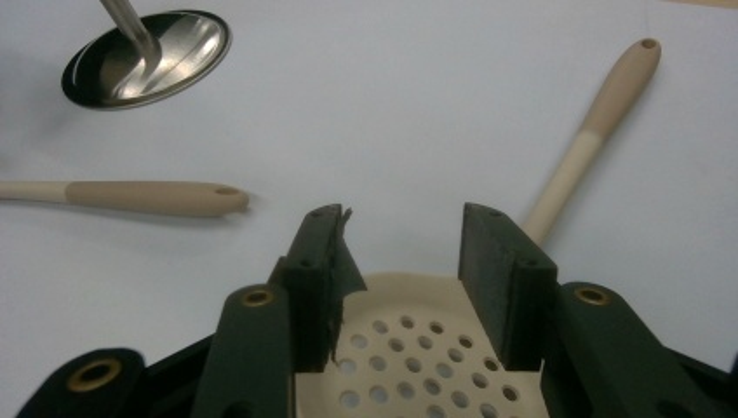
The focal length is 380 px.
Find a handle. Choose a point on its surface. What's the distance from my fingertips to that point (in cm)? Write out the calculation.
Where the fingertips would meet: at (397, 238), depth ≈ 11.2 cm
Handle: at (162, 197), depth ≈ 21.1 cm
Ahead = object depth − fingertip depth = 21.1 − 11.2 = 9.9 cm
Right of the fingertips ≈ -12.4 cm
Down from the fingertips ≈ -1.6 cm
Total distance = √(ahead² + right² + down²) = √(9.9² + (-12.4)² + (-1.6)²) = 15.9 cm
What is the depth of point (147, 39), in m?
0.317
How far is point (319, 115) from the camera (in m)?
0.264
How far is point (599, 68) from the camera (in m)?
0.265
